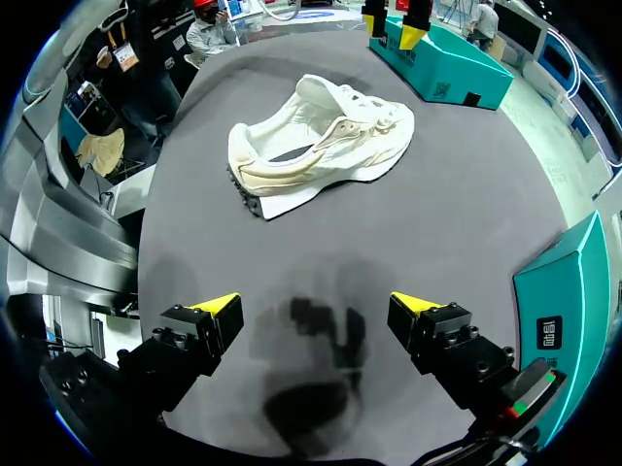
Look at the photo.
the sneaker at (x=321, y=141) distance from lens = 19.6 cm
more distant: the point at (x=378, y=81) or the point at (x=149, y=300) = The point at (x=378, y=81)
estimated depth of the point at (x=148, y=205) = 30.5 cm
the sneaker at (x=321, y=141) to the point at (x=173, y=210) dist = 27.5 cm
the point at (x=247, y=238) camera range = 26.6 cm
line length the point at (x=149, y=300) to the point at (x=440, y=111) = 67.5 cm
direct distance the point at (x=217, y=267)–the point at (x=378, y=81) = 51.5 cm
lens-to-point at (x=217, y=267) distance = 25.3 cm
